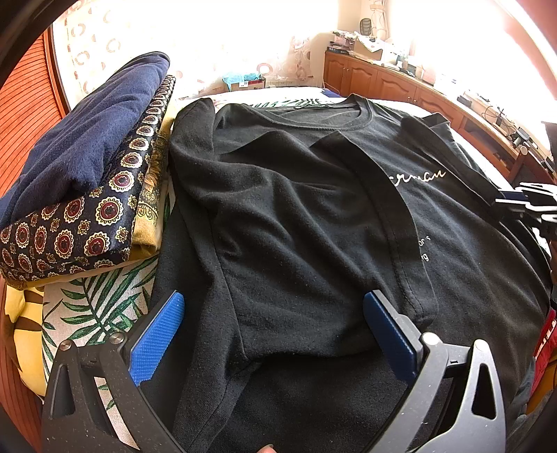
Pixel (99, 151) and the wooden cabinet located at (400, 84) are 1.71 metres apart.
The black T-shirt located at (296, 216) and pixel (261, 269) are 0.04 metres apart.
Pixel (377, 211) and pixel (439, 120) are 0.32 metres apart.
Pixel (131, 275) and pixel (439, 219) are 0.25 metres apart.
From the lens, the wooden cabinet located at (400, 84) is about 1.04 metres away.
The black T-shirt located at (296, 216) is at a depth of 0.13 metres.
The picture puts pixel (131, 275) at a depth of 0.12 metres.
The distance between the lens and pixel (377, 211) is 0.14 metres.
